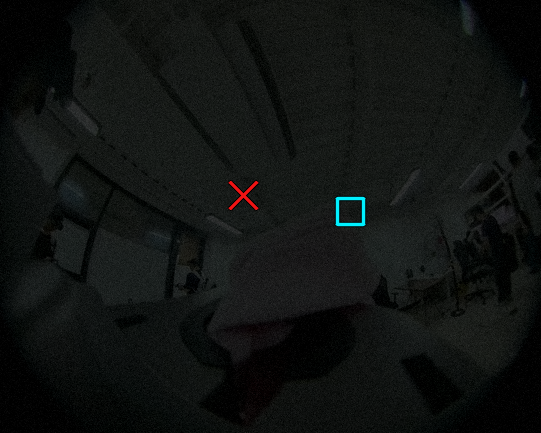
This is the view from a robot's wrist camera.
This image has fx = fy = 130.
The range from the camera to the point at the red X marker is 7.2ft.
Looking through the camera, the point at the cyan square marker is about 10.3ft away.
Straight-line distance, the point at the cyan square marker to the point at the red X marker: 9.2ft.
